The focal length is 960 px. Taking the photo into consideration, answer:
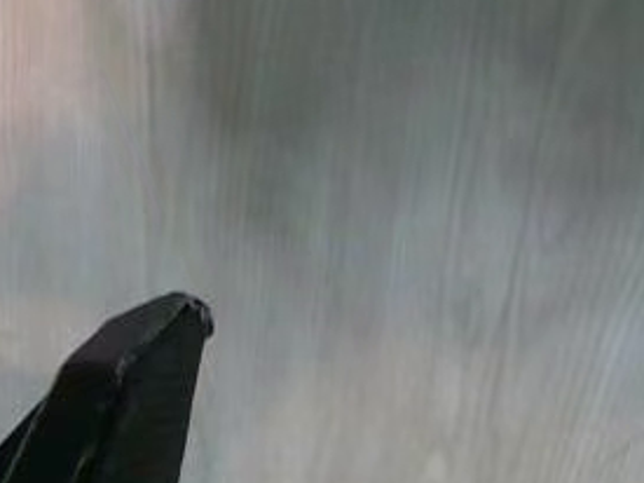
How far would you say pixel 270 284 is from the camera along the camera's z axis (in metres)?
0.47

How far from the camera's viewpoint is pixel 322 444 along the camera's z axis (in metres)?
0.52

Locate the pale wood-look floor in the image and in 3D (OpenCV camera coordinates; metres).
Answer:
(429,83), at (0.047, -0.069, 0.409)

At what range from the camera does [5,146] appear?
0.45m

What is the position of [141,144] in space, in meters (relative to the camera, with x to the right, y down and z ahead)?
(-0.082, -0.045, 0.443)

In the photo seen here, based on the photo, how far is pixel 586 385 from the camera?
47.3 cm

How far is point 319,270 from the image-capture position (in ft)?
1.53

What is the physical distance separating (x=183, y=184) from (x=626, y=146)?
0.20m

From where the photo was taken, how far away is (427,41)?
0.40 m

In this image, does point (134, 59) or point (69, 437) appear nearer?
point (69, 437)

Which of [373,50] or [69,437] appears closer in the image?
[69,437]

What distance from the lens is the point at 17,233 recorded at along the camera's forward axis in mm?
474

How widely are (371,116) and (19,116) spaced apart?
0.526 feet

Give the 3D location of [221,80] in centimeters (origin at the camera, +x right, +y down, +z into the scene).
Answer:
(-4.4, -7.1, 42.2)

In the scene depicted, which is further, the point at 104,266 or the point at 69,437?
the point at 104,266

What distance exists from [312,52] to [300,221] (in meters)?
0.08

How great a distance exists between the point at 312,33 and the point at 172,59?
0.209ft

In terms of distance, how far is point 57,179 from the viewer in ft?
1.50
